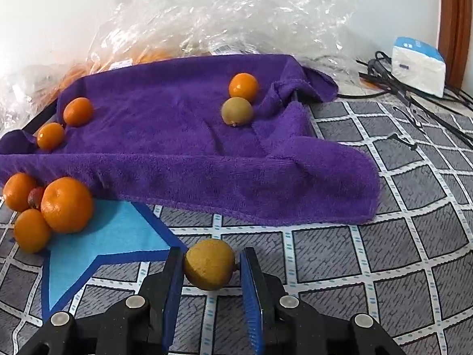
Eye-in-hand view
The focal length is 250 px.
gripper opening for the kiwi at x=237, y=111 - 1 in
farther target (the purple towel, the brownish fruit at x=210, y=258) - the purple towel
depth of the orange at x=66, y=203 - 6 in
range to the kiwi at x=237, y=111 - 8 in
